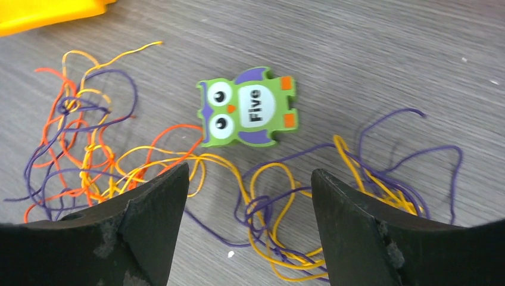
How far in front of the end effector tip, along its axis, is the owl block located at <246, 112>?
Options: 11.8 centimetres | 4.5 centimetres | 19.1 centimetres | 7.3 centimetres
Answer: 4.5 centimetres
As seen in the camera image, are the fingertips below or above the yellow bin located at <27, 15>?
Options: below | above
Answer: below
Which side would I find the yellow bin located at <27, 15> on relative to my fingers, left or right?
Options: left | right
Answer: left
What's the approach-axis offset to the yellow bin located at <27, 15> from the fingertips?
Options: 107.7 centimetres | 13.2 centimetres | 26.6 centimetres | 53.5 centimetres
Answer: 13.2 centimetres
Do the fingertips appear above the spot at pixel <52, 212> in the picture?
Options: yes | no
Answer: yes
